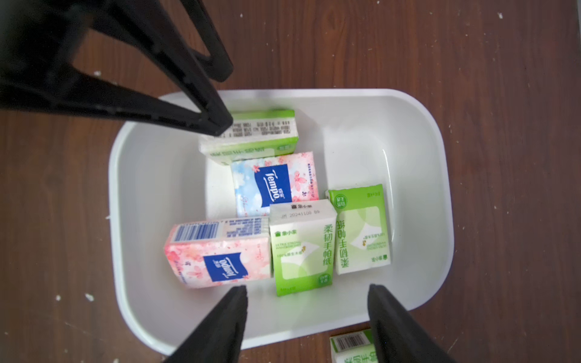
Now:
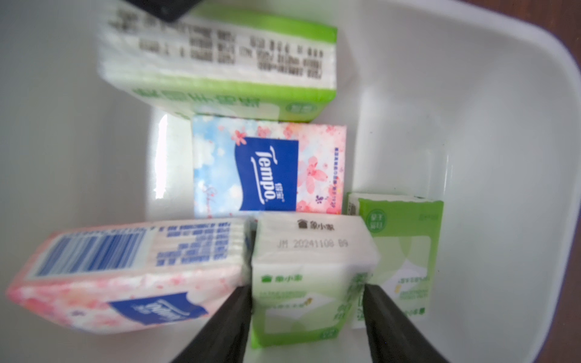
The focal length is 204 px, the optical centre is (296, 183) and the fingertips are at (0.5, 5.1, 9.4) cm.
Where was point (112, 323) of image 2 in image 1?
[199, 274]
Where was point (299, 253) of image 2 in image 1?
[292, 219]
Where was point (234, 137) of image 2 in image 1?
[253, 168]
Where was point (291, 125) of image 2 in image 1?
[282, 157]
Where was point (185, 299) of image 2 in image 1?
[239, 259]
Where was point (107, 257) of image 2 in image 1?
[203, 233]
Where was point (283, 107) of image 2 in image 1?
[275, 148]
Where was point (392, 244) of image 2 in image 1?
[353, 214]
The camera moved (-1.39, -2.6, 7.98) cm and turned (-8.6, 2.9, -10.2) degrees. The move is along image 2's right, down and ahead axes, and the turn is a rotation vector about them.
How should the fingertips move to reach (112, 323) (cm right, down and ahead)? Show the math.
In image 1: (199, 274)
Lens distortion: small
Without the rotation = (199, 274) rotated by (8.6, -2.9, 10.2) degrees = (179, 223)
Disparity in y = 223 − 323 = -100 px
Pixels from centre = 223 − 183 = 40 px
Depth = (focal length × move down − pixels from centre × move ahead) ÷ disparity = (204 × (-2.6) − 40 × 7.98) ÷ (-100) = (-530.4 − 319.2) ÷ (-100) = -849.6 ÷ (-100) = 8.5 cm
Right of the camera ≈ -7.7 cm
Down from the camera ≈ 5.5 cm
From the fingertips = (right, down, depth) − fingertips = (-7.7, 5.5, 8.5) − (0.5, 5.1, 9.4) = (-8.2, 0.4, -0.9) cm
Would closing now pinch that exact spot? no
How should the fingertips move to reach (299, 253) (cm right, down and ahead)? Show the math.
In image 1: (292, 219)
Lens distortion: small
Without the rotation = (292, 219) rotated by (8.6, -2.9, 10.2) degrees = (278, 186)
Disparity in y = 186 − 253 = -67 px
Pixels from centre = 186 − 183 = 3 px
Depth = (focal length × move down − pixels from centre × move ahead) ÷ disparity = (204 × (-2.6) − 3 × 7.98) ÷ (-67) = (-530.4 − 23.94) ÷ (-67) = -554.34 ÷ (-67) = 8.3 cm
Right of the camera = (x − centre x) × depth ÷ focal length = (299 − 296) × 8.3 ÷ 204 = 0.1 cm
Down from the camera = (y − centre y) × depth ÷ focal length = (253 − 183) × 8.3 ÷ 204 = 2.8 cm
From the fingertips = (right, down, depth) − fingertips = (0.1, 2.8, 8.3) − (0.5, 5.1, 9.4) = (-0.4, -2.3, -1.1) cm
Would closing now pinch that exact spot? no
